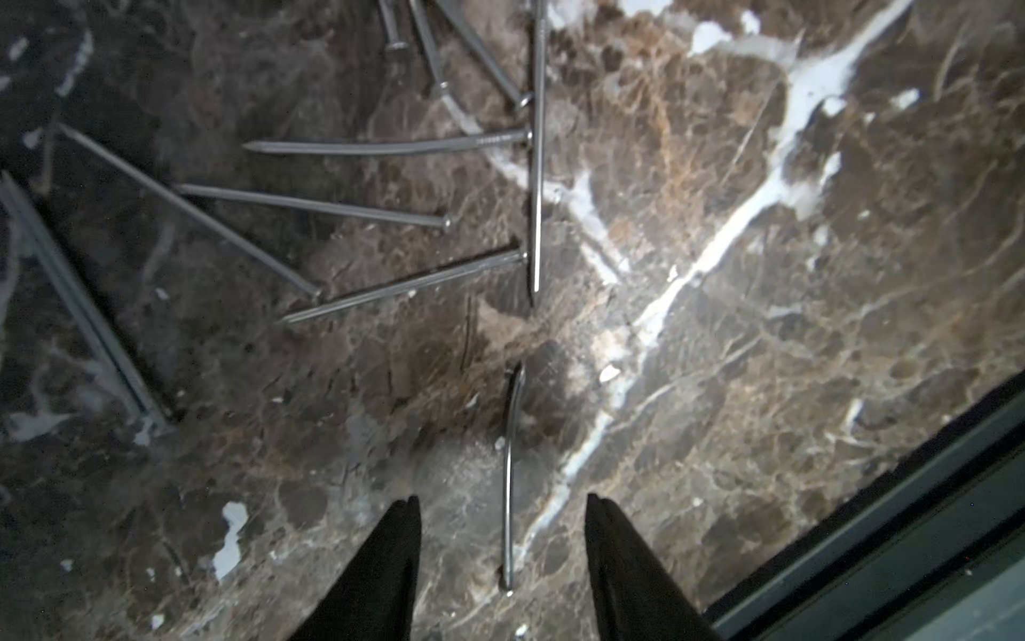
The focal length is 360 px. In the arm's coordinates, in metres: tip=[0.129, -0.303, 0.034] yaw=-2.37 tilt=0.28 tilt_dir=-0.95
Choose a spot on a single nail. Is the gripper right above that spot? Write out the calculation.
Single nail: pixel (507, 487)
Going straight down, the gripper lands at: (501, 464)
Offset right in the picture ≈ 0.002 m
Offset up in the picture ≈ -0.008 m
Picture right, in the arm's axes = (cos(yaw), sin(yaw)) = (cos(-2.37), sin(-2.37)) = (-0.717, -0.697)
Picture up, in the arm's axes = (-sin(yaw), cos(yaw)) = (0.697, -0.717)
Move = offset right * picture right + offset up * picture up = 0.002 * (-0.717, -0.697) + (-0.008) * (0.697, -0.717) = (-0.007, 0.004) m
New position = tip + move = (0.129, -0.303) + (-0.007, 0.004) = (0.122, -0.299) m
Distance to move = sqrt((-0.007)^2 + 0.004^2) = 0.008 m
Lined up (within 0.02 m)? 0.008 < 0.02, so yes
